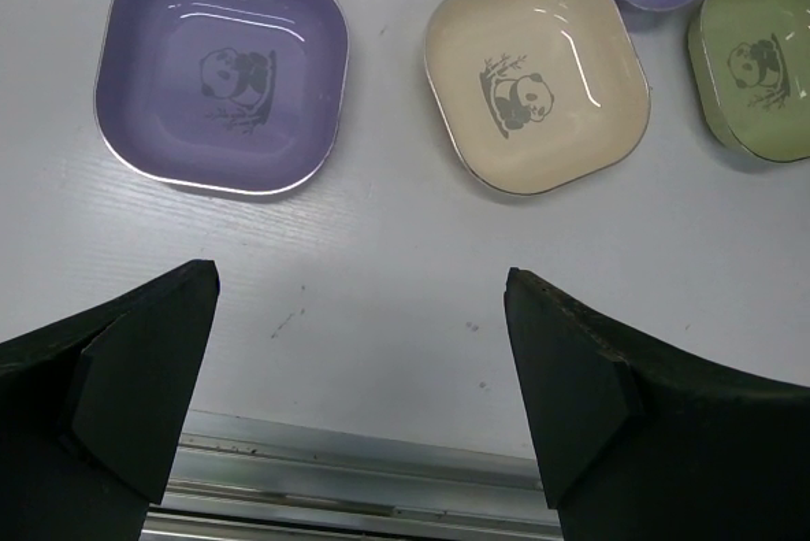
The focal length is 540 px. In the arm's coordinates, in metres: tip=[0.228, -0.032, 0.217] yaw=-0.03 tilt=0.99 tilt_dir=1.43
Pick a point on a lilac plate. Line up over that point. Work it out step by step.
Lilac plate: at (222, 73)
Spot straight below the gripper: (319, 273)
Offset right in the image ≈ -0.066 m
Offset up in the image ≈ 0.129 m
Image right, in the arm's axes = (cos(yaw), sin(yaw)) = (cos(-0.03), sin(-0.03)) = (1.000, -0.030)
Image up, in the arm's axes = (-sin(yaw), cos(yaw)) = (0.030, 1.000)
Move = offset right × image right + offset up × image up = -0.066 × (1.000, -0.030) + 0.129 × (0.030, 1.000) = (-0.062, 0.131) m
Target = tip + move = (0.228, -0.032) + (-0.062, 0.131) = (0.166, 0.099) m
Distance to move = √((-0.062)² + 0.131²) = 0.145 m
Lined up before the move (within 0.02 m)? 0.145 ≥ 0.02, so no
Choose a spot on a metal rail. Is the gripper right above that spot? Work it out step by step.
Metal rail: at (352, 466)
Spot straight below the gripper: (319, 273)
Offset right in the image ≈ 0.025 m
Offset up in the image ≈ -0.127 m
Image right, in the arm's axes = (cos(yaw), sin(yaw)) = (cos(-0.03), sin(-0.03)) = (1.000, -0.030)
Image up, in the arm's axes = (-sin(yaw), cos(yaw)) = (0.030, 1.000)
Move = offset right × image right + offset up × image up = 0.025 × (1.000, -0.030) + (-0.127) × (0.030, 1.000) = (0.021, -0.128) m
Target = tip + move = (0.228, -0.032) + (0.021, -0.128) = (0.249, -0.160) m
Distance to move = √(0.021² + (-0.128)²) = 0.130 m
Lined up (within 0.02 m)? 0.130 ≥ 0.02, so no
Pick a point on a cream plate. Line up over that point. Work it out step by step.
Cream plate: at (537, 76)
Spot straight below the gripper: (319, 273)
Offset right in the image ≈ 0.152 m
Offset up in the image ≈ 0.142 m
Image right, in the arm's axes = (cos(yaw), sin(yaw)) = (cos(-0.03), sin(-0.03)) = (1.000, -0.030)
Image up, in the arm's axes = (-sin(yaw), cos(yaw)) = (0.030, 1.000)
Move = offset right × image right + offset up × image up = 0.152 × (1.000, -0.030) + 0.142 × (0.030, 1.000) = (0.156, 0.137) m
Target = tip + move = (0.228, -0.032) + (0.156, 0.137) = (0.384, 0.105) m
Distance to move = √(0.156² + 0.137²) = 0.208 m
Lined up before the move (within 0.02 m)? 0.208 ≥ 0.02, so no
